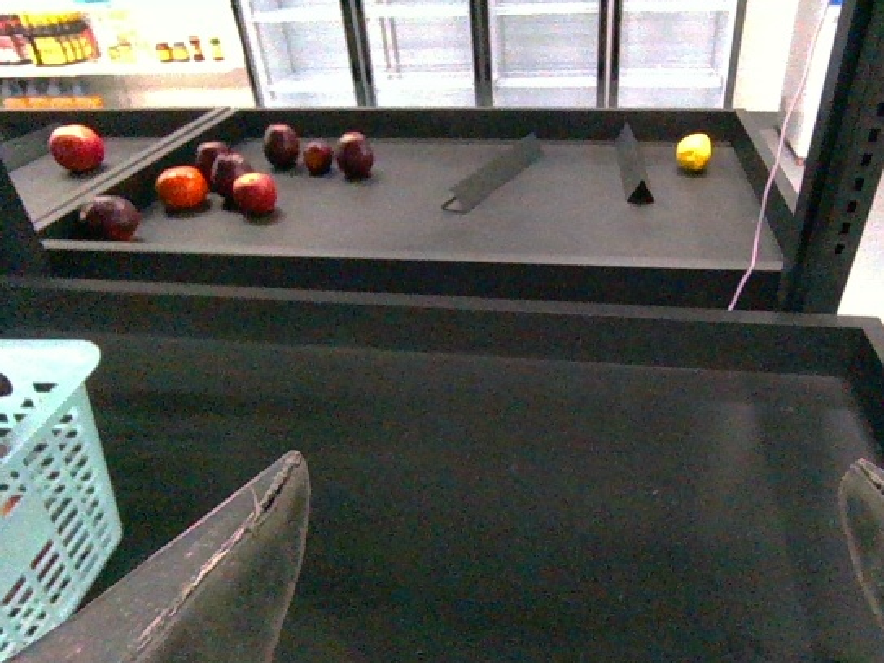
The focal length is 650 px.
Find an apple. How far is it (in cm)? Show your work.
Location: (77, 147)
Endpoints: (77, 124), (77, 171)
Size in the image = 171 - 124 = 47 px
True size ~ 10.0 cm
Distance = focal length * true size / size in the image = 650 * 10.0 / 47 = 138.3 cm
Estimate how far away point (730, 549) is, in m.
0.56
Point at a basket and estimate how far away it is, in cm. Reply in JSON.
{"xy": [59, 518], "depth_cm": 47.2}
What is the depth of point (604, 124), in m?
1.49
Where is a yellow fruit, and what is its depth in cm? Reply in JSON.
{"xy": [695, 147], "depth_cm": 130.4}
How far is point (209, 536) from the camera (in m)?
0.08
